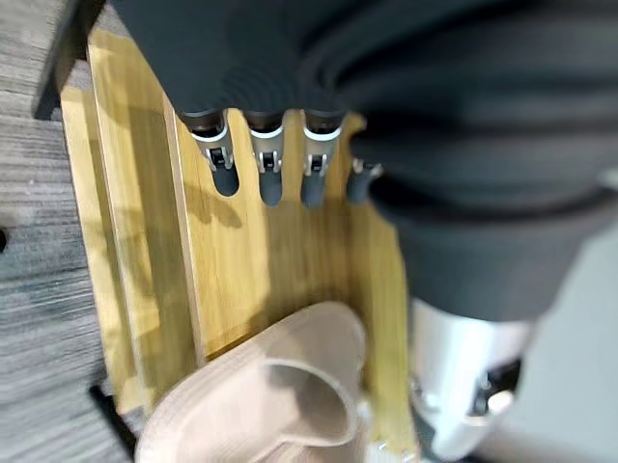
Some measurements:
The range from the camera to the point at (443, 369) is 6 centimeters.
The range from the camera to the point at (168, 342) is 39 centimeters.
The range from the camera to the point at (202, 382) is 23 centimeters.
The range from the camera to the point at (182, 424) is 22 centimeters.
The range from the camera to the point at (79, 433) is 56 centimeters.
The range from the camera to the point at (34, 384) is 51 centimeters.
